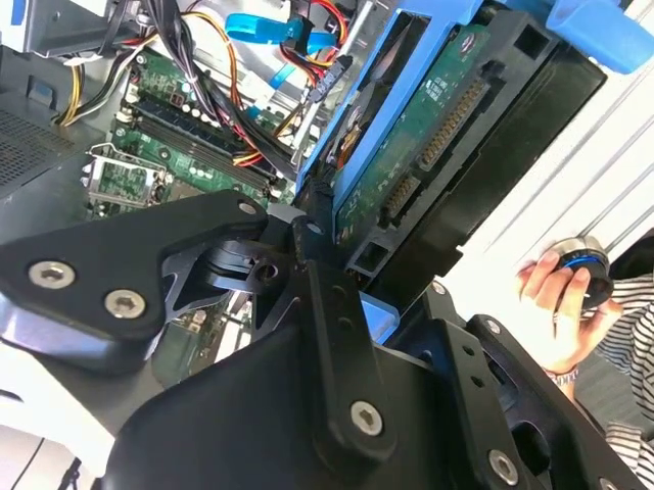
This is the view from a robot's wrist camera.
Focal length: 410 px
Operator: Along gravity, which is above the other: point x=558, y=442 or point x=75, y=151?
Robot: point x=558, y=442
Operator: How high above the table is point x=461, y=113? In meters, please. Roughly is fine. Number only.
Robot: 0.29
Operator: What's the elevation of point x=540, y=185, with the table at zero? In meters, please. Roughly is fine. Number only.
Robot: 0.00
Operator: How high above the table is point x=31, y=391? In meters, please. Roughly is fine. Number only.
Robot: 0.35
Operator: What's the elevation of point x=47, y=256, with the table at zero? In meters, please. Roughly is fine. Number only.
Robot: 0.33
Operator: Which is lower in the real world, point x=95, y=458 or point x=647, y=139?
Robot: point x=647, y=139
